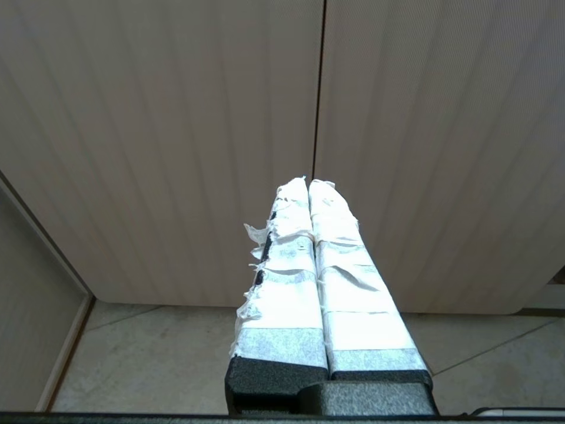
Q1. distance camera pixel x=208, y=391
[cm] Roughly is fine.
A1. roughly 73 centimeters

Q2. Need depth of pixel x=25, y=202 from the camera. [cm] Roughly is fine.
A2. roughly 62 centimeters

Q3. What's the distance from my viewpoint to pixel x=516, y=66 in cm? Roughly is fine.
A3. roughly 39 centimeters

